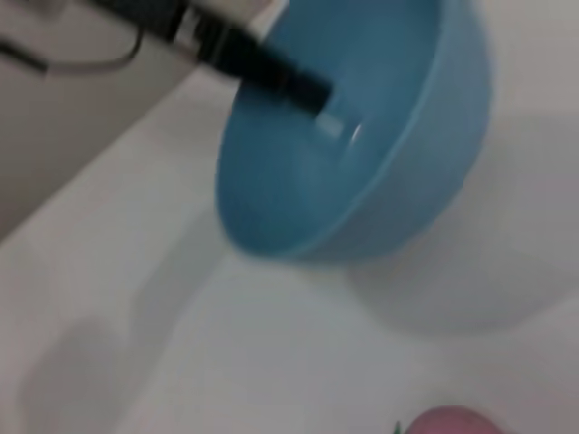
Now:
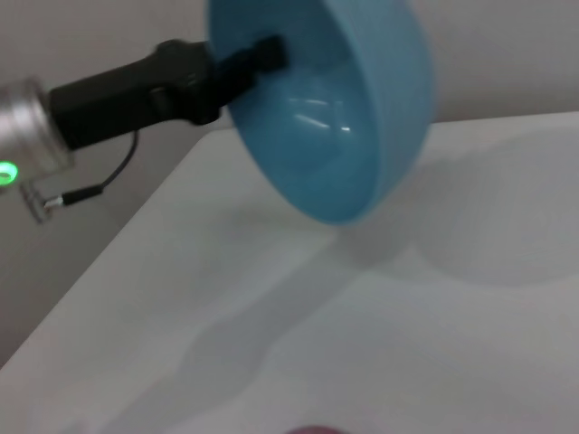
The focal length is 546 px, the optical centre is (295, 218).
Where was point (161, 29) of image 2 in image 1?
out of view
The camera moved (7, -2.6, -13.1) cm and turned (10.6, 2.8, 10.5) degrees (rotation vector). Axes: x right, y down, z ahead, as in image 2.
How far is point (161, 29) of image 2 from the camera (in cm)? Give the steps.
In image 1: out of view, so can't triangulate
Estimated depth ≈ 66.4 cm
